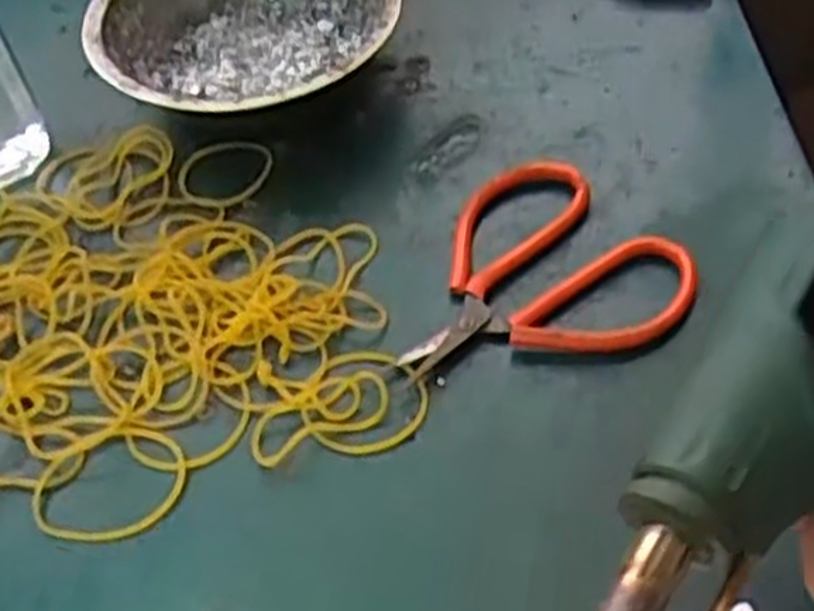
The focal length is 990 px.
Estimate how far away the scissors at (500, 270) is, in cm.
37.4
